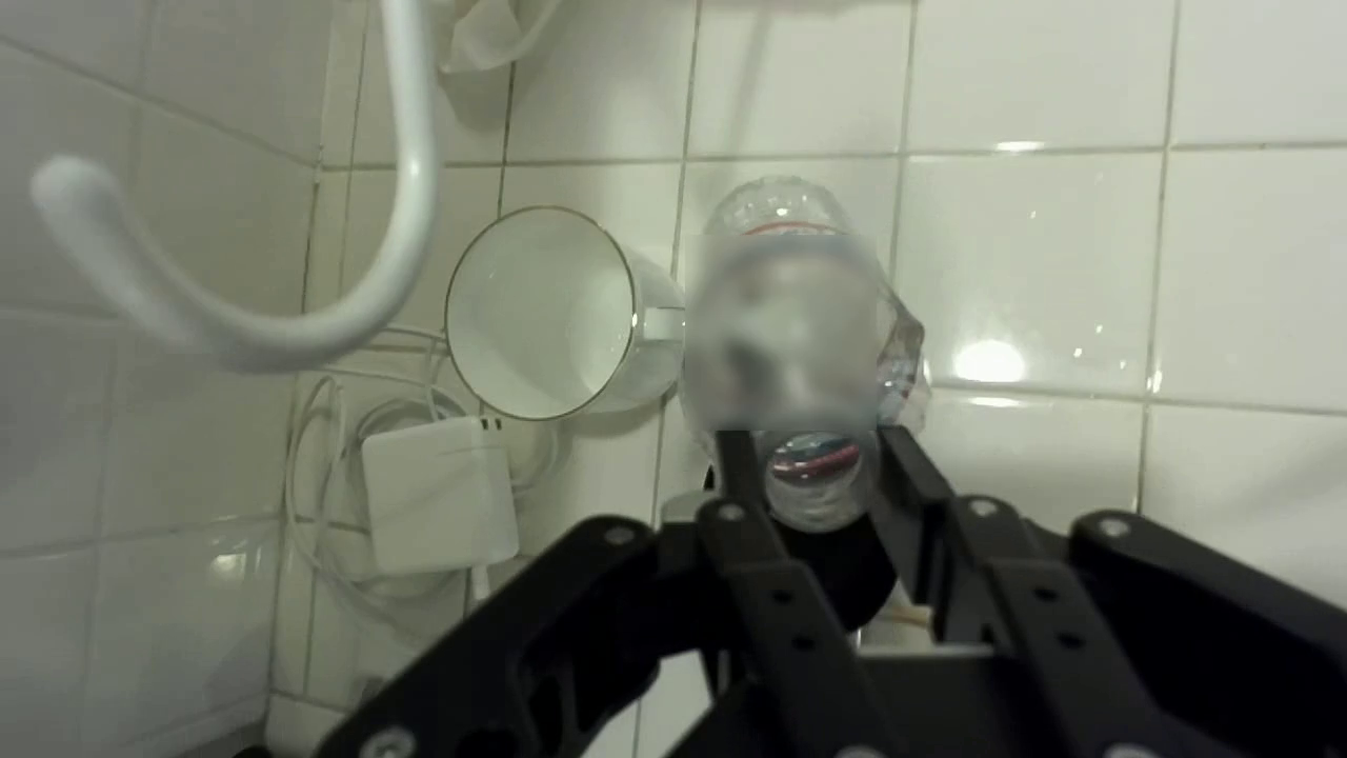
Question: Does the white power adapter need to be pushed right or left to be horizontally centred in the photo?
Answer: right

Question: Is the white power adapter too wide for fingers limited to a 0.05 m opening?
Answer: yes

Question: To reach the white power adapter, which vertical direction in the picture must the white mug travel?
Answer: down

